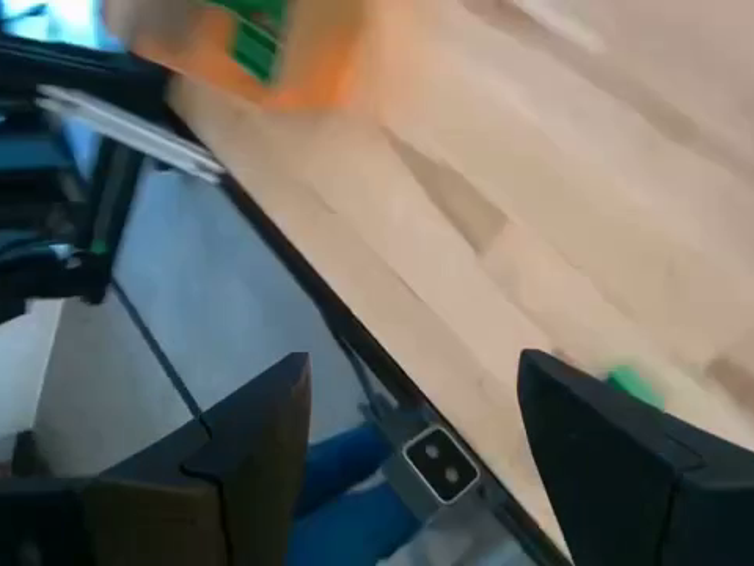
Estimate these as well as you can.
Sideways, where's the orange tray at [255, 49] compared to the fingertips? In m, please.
0.099 m to the left, roughly.
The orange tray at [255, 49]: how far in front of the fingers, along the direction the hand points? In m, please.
Close to 0.323 m.
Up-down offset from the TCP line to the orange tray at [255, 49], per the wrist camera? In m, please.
Shift 0.086 m up to line up.
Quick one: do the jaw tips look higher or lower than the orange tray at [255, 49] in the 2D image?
In the 2D image, the jaw tips appear lower than the orange tray at [255, 49].
